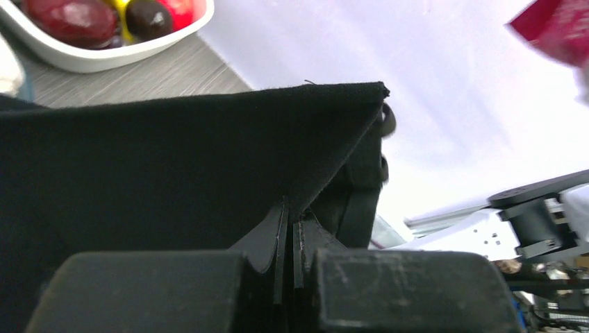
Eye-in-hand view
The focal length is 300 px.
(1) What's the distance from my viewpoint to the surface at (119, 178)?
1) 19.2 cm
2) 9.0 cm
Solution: 1
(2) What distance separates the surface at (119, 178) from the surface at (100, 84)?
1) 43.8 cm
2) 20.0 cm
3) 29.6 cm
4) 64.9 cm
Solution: 3
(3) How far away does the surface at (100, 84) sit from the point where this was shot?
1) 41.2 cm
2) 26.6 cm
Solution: 1
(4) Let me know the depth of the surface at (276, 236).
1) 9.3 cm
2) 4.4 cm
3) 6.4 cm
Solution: 1
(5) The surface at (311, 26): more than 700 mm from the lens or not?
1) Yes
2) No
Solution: 2
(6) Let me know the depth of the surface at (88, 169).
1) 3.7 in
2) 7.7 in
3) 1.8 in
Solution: 2
